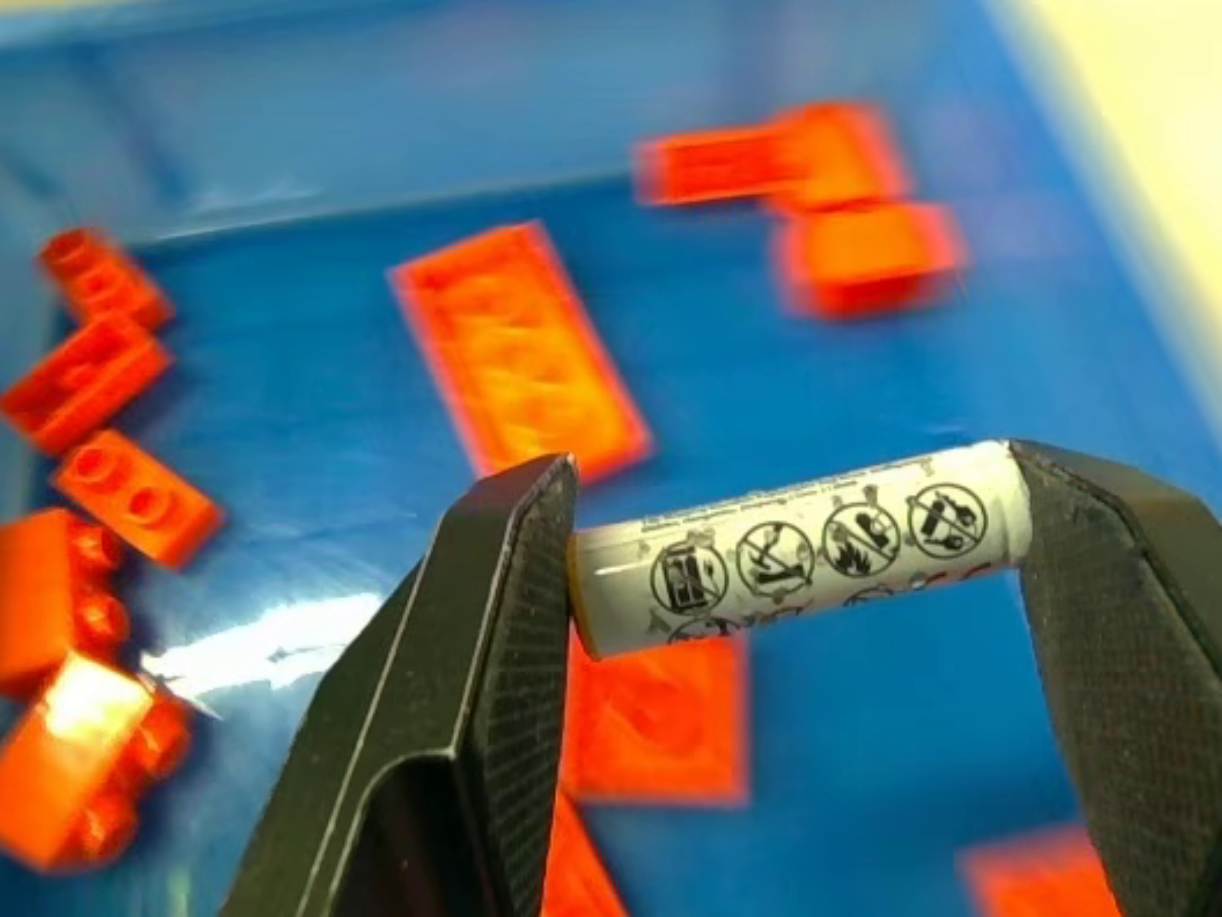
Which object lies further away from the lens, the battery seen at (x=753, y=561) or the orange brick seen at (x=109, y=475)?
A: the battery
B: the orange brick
B

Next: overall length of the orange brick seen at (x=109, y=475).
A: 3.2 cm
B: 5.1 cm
A

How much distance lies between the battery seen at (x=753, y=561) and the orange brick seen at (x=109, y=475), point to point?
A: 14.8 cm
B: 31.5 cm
A

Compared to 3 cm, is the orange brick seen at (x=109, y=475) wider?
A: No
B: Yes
A

